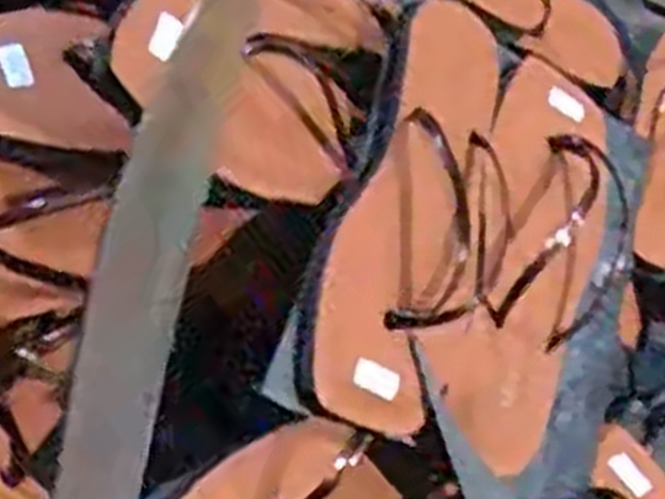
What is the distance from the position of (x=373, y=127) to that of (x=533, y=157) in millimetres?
105

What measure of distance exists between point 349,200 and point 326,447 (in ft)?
0.401

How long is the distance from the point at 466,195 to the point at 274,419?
152 mm

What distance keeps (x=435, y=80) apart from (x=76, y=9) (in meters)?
0.183

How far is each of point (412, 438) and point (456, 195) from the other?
0.128 meters

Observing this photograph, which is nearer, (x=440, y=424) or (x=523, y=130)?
(x=440, y=424)

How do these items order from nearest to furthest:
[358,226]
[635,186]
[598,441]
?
[358,226], [598,441], [635,186]

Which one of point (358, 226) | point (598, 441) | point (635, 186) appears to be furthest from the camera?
point (635, 186)

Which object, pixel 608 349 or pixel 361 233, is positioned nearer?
pixel 361 233

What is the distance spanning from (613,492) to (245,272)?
0.223m

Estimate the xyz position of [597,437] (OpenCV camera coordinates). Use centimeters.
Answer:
(14.4, 10.2, 62.6)

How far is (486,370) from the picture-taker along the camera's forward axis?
1.943ft

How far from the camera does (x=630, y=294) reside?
685mm

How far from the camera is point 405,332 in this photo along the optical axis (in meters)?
0.569

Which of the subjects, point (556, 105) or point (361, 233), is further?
point (556, 105)

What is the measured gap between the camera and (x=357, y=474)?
0.567 metres

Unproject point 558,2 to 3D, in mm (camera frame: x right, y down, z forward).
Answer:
(146, -161, 746)

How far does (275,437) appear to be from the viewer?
0.578m

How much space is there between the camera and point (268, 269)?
59.7 cm

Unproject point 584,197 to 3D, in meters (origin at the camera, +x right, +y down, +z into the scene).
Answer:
(0.135, -0.028, 0.617)

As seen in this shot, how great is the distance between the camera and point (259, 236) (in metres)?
0.595

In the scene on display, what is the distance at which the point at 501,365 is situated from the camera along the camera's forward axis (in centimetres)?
59.8

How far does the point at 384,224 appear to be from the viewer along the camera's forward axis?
57.7 centimetres
